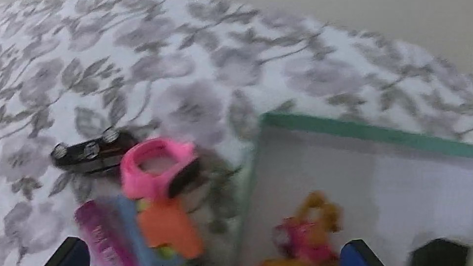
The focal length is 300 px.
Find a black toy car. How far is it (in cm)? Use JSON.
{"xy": [91, 152], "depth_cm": 21.1}
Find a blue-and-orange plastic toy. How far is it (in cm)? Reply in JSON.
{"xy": [165, 240], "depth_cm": 17.7}
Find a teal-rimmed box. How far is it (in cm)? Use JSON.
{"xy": [379, 131], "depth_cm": 19.7}
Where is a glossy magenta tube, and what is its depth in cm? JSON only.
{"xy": [113, 258], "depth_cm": 18.2}
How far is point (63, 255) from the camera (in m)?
0.087
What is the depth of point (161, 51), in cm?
31.2
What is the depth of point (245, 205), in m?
0.205
